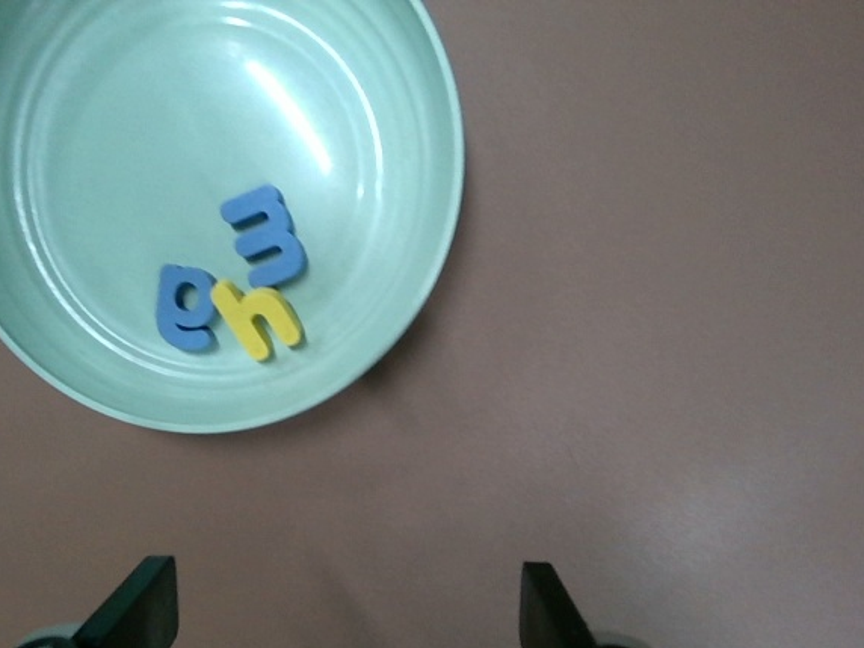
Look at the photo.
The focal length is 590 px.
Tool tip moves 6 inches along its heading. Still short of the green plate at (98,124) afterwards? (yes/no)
No
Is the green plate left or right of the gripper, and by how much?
It's 4.2 inches to the left.
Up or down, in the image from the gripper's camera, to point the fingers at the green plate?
It's up.
